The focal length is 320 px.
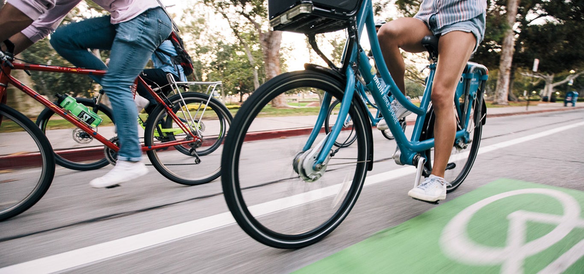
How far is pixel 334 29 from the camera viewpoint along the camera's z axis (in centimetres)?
170

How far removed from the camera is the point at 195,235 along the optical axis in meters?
1.84

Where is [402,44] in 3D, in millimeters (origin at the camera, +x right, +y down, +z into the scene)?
(809, -675, 2303)

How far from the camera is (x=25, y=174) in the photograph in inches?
82.4

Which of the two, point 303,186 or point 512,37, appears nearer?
point 303,186

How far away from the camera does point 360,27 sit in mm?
1699

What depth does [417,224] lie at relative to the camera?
1.97m

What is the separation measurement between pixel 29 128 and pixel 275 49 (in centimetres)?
1350

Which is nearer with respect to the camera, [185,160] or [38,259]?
[38,259]

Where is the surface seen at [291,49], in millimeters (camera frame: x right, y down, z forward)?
(-22, -9084, 32656)

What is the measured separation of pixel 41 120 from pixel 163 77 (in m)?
1.25

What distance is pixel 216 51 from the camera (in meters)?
42.5

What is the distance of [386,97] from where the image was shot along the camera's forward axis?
1938 millimetres

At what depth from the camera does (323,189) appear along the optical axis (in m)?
1.75

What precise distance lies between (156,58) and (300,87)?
2.43m

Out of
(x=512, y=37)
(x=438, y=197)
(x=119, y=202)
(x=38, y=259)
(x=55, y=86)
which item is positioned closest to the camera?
(x=38, y=259)

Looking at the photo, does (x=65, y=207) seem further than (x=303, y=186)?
Yes

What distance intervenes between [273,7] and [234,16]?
17932 mm

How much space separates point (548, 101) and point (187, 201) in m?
47.2

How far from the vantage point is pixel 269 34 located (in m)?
14.8

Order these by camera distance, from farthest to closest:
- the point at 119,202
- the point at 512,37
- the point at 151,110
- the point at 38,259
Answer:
the point at 512,37 > the point at 151,110 > the point at 119,202 > the point at 38,259

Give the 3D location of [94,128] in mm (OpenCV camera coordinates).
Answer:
(-1742, -73, 2783)

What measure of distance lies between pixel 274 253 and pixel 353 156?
698mm
